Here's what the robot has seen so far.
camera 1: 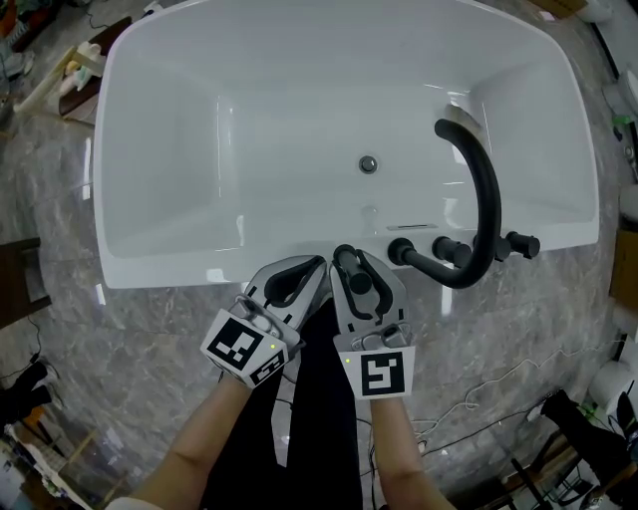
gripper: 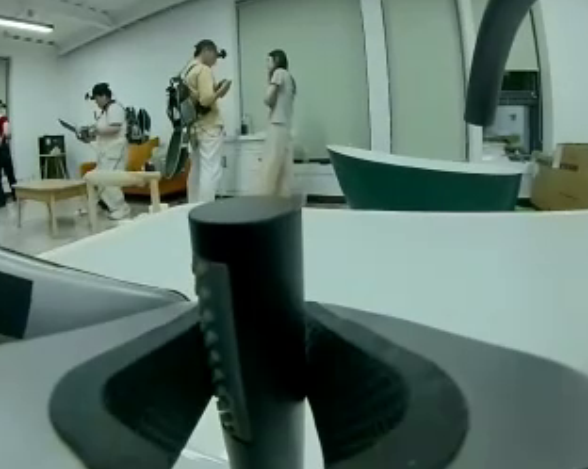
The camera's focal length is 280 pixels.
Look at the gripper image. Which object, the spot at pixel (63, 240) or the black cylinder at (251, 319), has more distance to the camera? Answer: The spot at pixel (63, 240), by depth.
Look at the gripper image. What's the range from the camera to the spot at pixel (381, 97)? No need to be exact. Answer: It's 8 ft away.
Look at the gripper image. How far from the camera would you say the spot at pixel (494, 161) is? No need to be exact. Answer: It's about 9 ft away.
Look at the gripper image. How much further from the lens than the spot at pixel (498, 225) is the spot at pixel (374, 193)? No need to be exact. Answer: About 3 ft.
